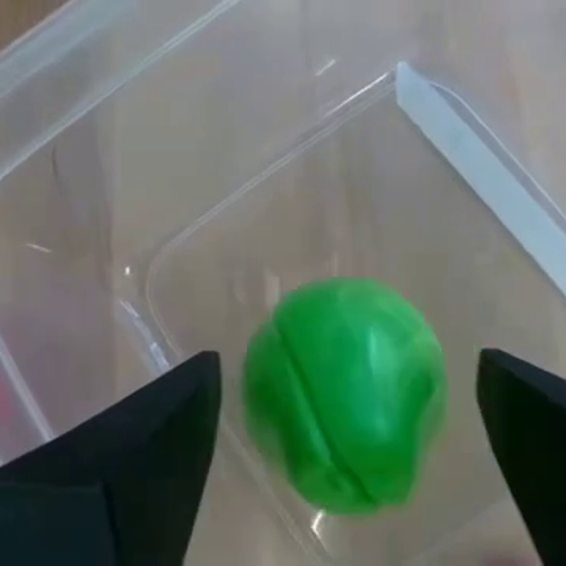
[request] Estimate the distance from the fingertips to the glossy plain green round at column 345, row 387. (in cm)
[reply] 0.7 cm.
